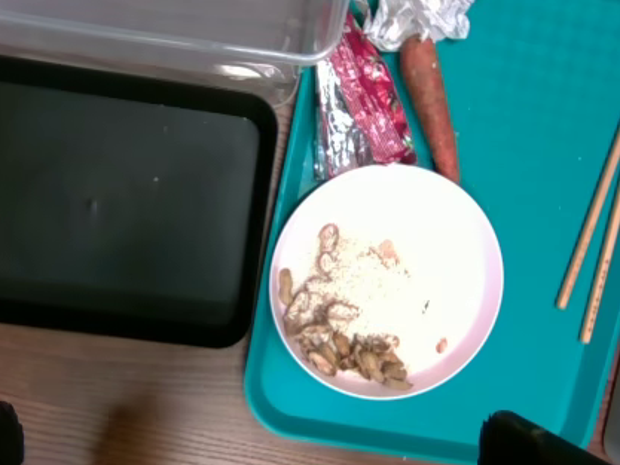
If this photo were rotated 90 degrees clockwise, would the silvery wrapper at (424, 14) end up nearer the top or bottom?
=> bottom
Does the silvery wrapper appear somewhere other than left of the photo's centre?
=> yes
